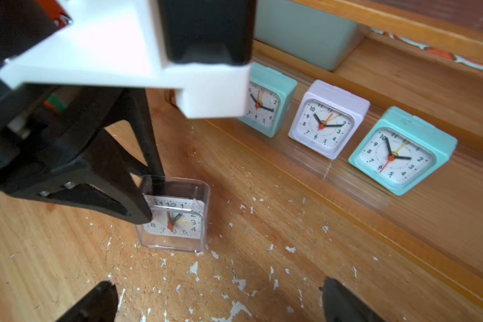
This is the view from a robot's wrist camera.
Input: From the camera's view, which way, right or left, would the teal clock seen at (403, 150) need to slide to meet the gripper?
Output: left
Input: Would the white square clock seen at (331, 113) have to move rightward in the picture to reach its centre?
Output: no
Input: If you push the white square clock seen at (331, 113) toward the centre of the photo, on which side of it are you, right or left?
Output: right
